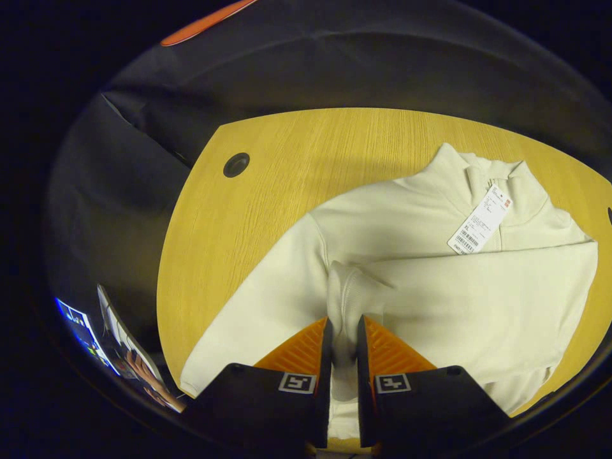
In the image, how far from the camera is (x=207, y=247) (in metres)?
0.315

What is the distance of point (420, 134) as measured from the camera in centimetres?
25.5

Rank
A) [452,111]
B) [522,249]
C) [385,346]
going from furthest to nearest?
[452,111]
[522,249]
[385,346]

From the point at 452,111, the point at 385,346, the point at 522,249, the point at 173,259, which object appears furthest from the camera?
the point at 173,259

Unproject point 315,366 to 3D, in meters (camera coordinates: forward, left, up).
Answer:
(0.080, 0.000, -0.076)

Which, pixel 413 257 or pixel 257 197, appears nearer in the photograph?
pixel 413 257

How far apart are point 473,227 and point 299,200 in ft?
0.758

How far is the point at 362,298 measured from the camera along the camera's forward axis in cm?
17.3

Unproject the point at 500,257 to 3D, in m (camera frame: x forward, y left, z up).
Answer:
(0.154, -0.222, -0.036)

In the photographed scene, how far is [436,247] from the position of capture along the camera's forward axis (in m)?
0.193

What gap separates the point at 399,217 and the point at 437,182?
7.6 centimetres

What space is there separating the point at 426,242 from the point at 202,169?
0.451 m

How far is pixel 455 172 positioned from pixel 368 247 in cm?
16.6

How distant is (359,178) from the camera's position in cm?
26.0

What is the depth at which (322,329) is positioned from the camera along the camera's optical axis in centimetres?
12.5

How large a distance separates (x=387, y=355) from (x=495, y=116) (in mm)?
446

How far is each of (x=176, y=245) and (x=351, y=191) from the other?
34.8 cm

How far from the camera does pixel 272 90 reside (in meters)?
0.318

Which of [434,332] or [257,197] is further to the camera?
[257,197]

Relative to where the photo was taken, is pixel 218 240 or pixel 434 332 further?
pixel 218 240

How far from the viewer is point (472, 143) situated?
220 mm

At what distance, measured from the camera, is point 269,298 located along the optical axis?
0.788 feet

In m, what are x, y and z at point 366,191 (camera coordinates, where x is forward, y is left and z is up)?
(0.239, -0.073, 0.054)
